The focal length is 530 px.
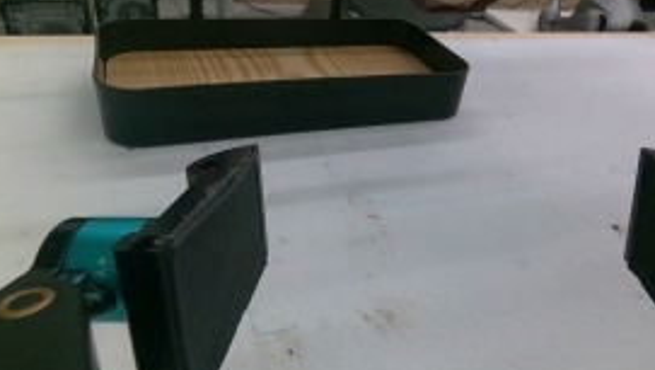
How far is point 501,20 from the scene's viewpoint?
263.4 centimetres

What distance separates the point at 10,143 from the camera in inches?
10.52

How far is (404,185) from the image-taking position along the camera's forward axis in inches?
10.15

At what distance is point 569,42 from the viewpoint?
473 millimetres

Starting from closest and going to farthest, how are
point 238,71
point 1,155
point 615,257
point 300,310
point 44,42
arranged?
point 300,310
point 615,257
point 1,155
point 238,71
point 44,42

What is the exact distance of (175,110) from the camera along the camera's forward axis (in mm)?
263

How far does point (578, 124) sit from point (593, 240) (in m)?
0.124

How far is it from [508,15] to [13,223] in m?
2.858

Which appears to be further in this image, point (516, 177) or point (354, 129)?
point (354, 129)

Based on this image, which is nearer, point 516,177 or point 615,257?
point 615,257

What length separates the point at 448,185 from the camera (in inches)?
10.24

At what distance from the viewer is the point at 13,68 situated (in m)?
0.333

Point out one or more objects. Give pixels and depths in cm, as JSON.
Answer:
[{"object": "tray", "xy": [271, 102], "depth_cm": 27.6}]

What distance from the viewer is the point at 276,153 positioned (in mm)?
274

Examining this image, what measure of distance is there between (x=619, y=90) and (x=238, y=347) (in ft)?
1.156

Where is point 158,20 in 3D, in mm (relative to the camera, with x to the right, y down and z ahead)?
(-103, -102, 336)

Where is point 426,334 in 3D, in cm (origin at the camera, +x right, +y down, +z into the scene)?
(3.5, 5.3, 18.5)

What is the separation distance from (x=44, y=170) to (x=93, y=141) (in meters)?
0.029
